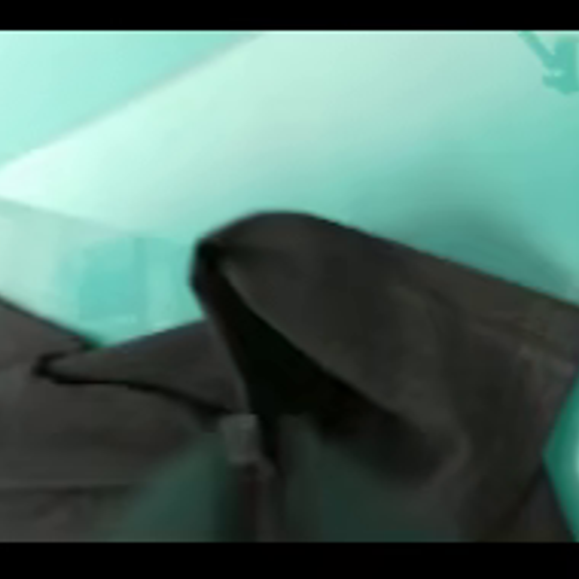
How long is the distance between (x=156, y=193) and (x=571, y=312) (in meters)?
0.221

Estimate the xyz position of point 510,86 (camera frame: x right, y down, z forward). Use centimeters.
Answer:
(8.4, -7.7, 28.1)

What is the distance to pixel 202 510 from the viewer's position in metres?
0.113

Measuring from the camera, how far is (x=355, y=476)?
12.8 cm

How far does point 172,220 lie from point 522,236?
0.592 ft

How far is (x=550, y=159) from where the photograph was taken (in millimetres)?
268

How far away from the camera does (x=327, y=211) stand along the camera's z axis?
317mm

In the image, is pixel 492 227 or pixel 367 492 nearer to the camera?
pixel 367 492

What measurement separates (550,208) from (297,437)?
0.524 feet

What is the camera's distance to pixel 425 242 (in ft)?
0.948

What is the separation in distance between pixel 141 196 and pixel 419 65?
16.5 cm

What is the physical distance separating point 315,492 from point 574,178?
186mm

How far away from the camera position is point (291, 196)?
0.329 metres

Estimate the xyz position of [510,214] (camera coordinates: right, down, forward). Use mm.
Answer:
(82, -28, 272)

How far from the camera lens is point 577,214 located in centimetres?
26.0

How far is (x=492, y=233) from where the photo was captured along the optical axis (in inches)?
10.83

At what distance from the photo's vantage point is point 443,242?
0.285m

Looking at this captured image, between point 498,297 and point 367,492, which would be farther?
point 498,297

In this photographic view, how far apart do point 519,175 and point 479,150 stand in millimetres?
19

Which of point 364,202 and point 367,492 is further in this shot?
point 364,202

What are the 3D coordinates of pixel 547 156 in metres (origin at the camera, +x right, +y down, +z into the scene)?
(0.094, -0.048, 0.269)
